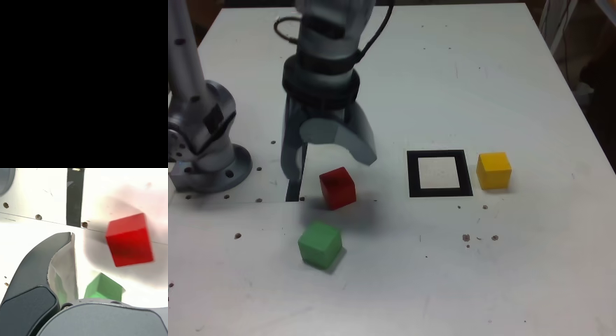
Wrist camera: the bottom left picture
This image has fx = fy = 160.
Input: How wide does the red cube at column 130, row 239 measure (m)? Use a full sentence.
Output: For the red cube at column 130, row 239, the width is 0.040 m.
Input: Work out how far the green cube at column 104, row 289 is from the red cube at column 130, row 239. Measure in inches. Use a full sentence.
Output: Measured in 3D, the distance from the green cube at column 104, row 289 to the red cube at column 130, row 239 is 3.6 in.
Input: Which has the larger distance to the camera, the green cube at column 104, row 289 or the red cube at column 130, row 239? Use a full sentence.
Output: Between the green cube at column 104, row 289 and the red cube at column 130, row 239, the object deeper in the scene is the green cube.
